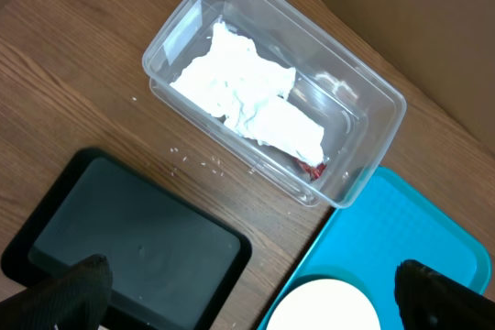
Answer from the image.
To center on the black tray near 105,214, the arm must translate left.
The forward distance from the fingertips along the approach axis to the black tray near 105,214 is twenty-seven centimetres.
